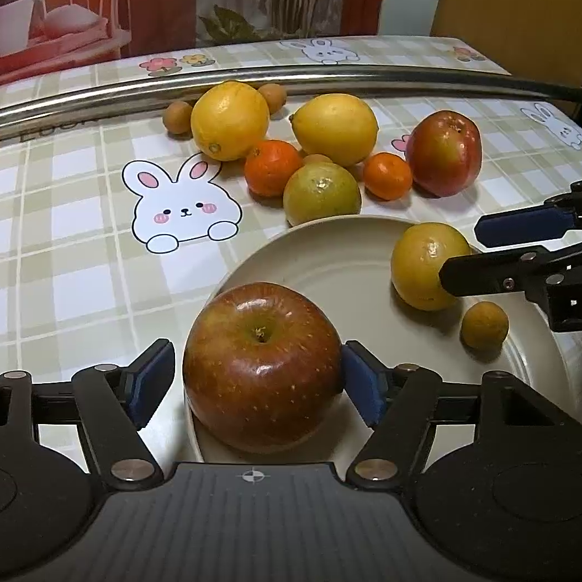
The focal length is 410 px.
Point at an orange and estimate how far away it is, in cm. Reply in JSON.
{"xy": [272, 160], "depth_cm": 25.9}
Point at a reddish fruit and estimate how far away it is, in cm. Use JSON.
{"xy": [444, 150], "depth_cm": 26.0}
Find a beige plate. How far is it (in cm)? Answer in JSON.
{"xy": [337, 259], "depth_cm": 23.0}
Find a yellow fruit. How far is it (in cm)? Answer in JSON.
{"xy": [229, 120], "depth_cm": 26.7}
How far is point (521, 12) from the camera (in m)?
0.50
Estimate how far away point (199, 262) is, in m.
0.24
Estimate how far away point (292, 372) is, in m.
0.12
